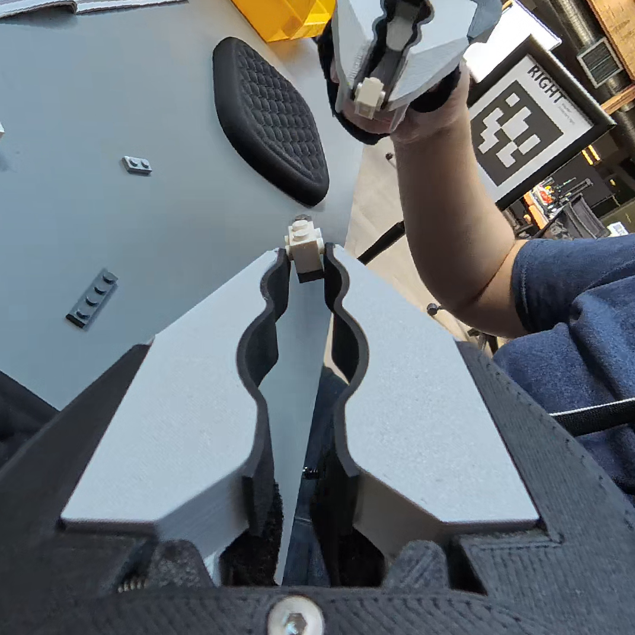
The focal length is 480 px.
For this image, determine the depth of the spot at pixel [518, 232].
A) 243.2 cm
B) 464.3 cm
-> B
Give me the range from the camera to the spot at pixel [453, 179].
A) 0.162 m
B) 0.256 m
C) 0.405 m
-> C
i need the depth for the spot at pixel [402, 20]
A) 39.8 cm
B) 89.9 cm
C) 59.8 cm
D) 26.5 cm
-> D
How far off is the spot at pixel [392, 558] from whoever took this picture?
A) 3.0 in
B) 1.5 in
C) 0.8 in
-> A
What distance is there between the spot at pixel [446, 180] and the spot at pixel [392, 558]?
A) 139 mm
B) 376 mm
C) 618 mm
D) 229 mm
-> B
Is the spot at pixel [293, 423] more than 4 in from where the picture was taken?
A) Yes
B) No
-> A
